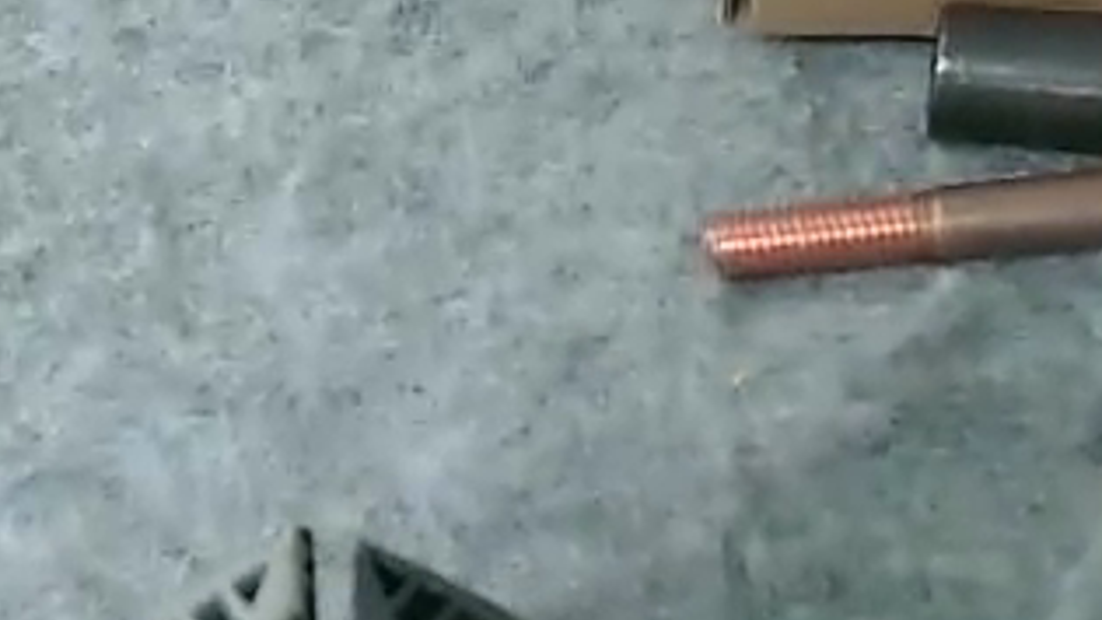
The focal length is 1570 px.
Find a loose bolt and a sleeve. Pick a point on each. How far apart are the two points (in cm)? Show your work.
Loose bolt: at (1009, 211), depth ≈ 20.1 cm
Sleeve: at (1075, 82), depth ≈ 20.5 cm
Offset across the image ≈ 2.0 cm
Depth offset = 20.5 − 20.1 = 0.4 cm
Distance = √(offset across the image² + depth offset²) = √(2.0² + 0.4²) = 2.0 cm
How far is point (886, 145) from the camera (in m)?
0.213
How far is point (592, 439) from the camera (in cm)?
20.1
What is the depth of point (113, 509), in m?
0.203
